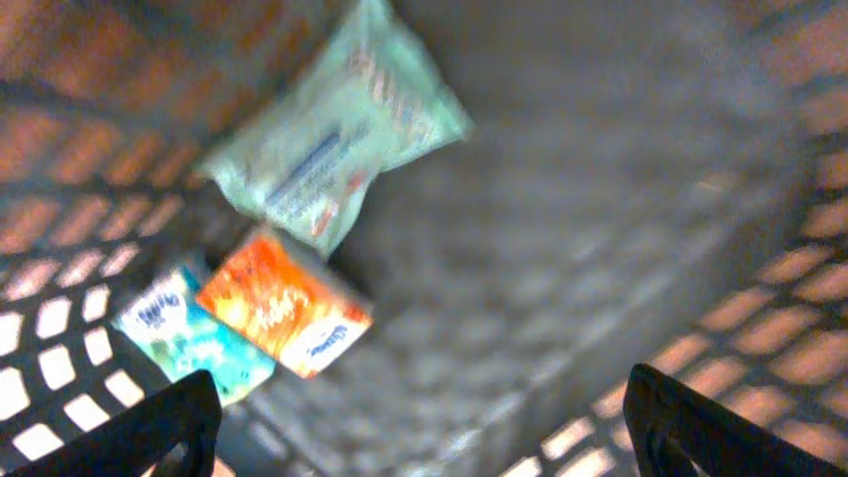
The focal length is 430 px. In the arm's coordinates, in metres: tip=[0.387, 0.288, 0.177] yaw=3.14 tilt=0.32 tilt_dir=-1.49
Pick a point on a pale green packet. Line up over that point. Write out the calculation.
Pale green packet: pixel (369, 111)
Spot straight below the gripper: (431, 264)
Error right in the image ≈ -0.027 m
Error up in the image ≈ 0.077 m
Image right, in the arm's axes = (cos(yaw), sin(yaw)) = (cos(3.14), sin(3.14)) = (-1.000, 0.002)
Image up, in the arm's axes = (-sin(yaw), cos(yaw)) = (-0.002, -1.000)
Move = error right * image right + error up * image up = -0.027 * (-1.000, 0.002) + 0.077 * (-0.002, -1.000) = (0.027, -0.077) m
Target = tip + move = (0.387, 0.288) + (0.027, -0.077) = (0.414, 0.211) m
Length of the move = sqrt(0.027^2 + (-0.077)^2) = 0.082 m
Lined up before moving (within 0.02 m)? 0.082 >= 0.02, so no
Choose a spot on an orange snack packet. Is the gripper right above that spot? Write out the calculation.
Orange snack packet: pixel (298, 318)
Spot straight below the gripper: (431, 264)
Error right in the image ≈ -0.066 m
Error up in the image ≈ -0.023 m
Image right, in the arm's axes = (cos(yaw), sin(yaw)) = (cos(3.14), sin(3.14)) = (-1.000, 0.002)
Image up, in the arm's axes = (-sin(yaw), cos(yaw)) = (-0.002, -1.000)
Move = error right * image right + error up * image up = -0.066 * (-1.000, 0.002) + (-0.023) * (-0.002, -1.000) = (0.066, 0.023) m
Target = tip + move = (0.387, 0.288) + (0.066, 0.023) = (0.453, 0.311) m
Length of the move = sqrt(0.066^2 + 0.023^2) = 0.070 m
Lined up (within 0.02 m)? 0.070 >= 0.02, so no
